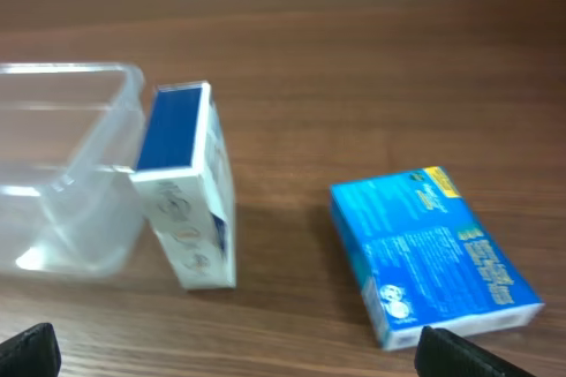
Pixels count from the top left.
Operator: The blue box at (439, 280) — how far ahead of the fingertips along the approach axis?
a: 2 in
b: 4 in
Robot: b: 4 in
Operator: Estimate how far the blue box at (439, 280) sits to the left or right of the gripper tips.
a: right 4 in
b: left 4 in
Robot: a: right 4 in
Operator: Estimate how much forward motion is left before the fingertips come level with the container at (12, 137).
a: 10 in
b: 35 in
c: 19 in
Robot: a: 10 in
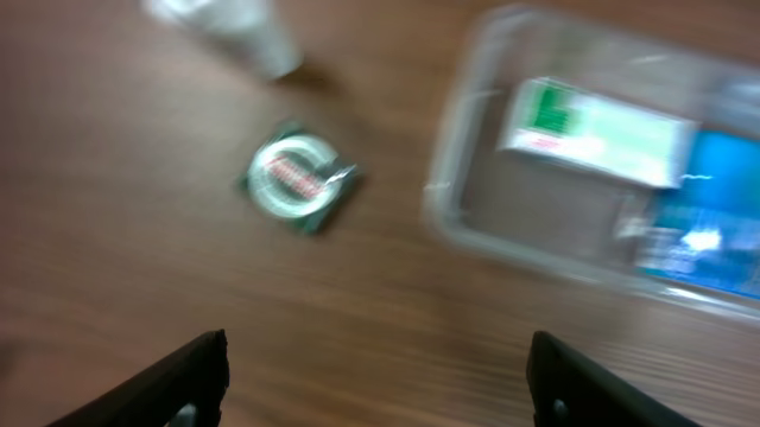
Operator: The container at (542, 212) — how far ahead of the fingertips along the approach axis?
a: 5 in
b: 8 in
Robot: b: 8 in
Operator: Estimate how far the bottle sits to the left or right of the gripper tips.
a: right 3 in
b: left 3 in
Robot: b: left 3 in
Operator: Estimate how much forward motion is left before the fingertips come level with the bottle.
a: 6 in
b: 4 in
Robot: a: 6 in
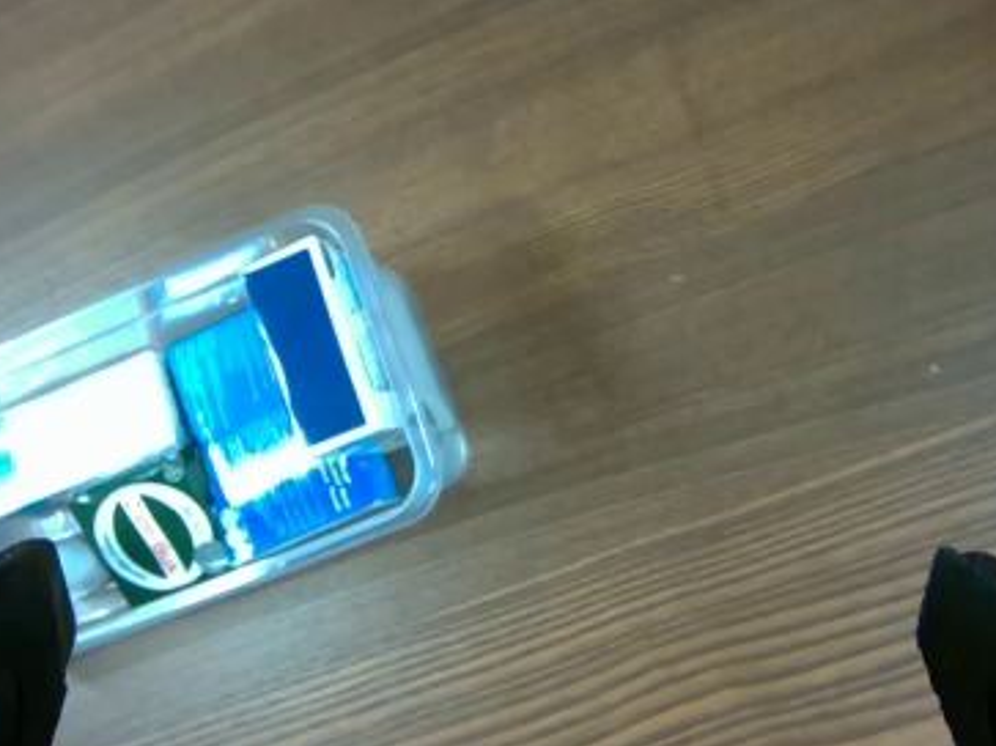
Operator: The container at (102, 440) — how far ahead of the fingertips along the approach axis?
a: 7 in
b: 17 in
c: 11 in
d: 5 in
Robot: c: 11 in
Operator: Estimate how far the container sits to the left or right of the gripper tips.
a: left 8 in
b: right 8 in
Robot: a: left 8 in
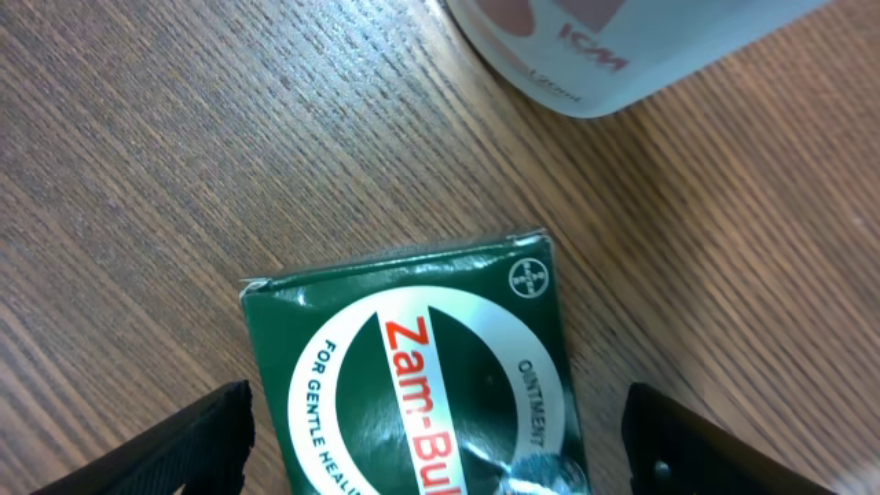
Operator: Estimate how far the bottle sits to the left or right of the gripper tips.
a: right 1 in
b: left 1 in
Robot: a: right 1 in
